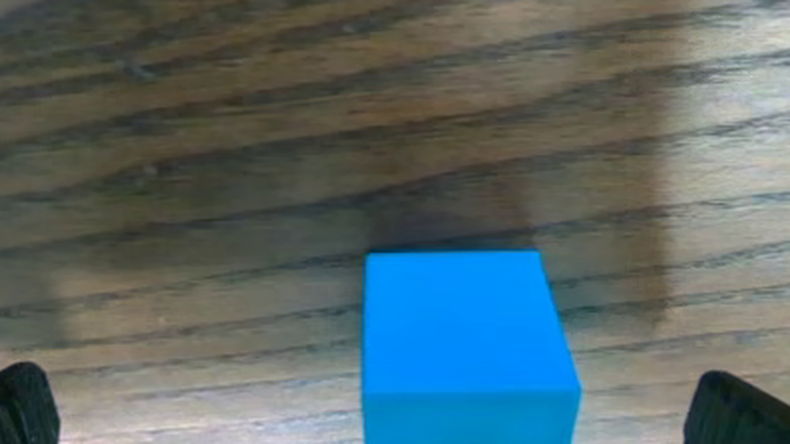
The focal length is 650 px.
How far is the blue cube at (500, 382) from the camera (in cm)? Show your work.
True span ≈ 2.5 cm
Endpoints: (360, 384), (579, 381)
Span in the image = √((579 − 360)² + (384 − 381)²) = 219 px
Depth = focal length × true span / span in the image = 650 × 2.5 / 219 = 7.4 cm
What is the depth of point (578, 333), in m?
0.103
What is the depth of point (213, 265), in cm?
9.7
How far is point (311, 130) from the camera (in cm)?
8.5
